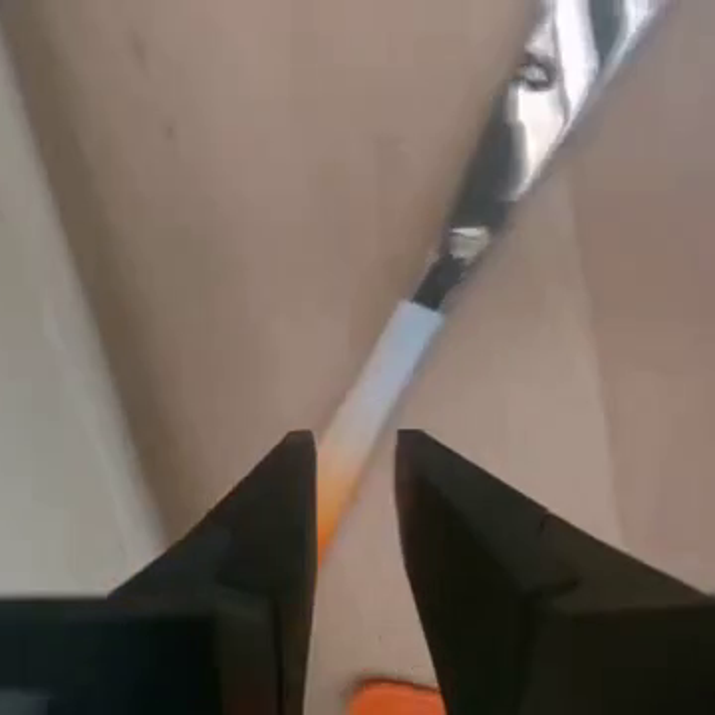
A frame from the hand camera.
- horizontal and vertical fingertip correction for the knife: right 4 centimeters, then up 7 centimeters
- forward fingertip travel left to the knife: 3 centimeters
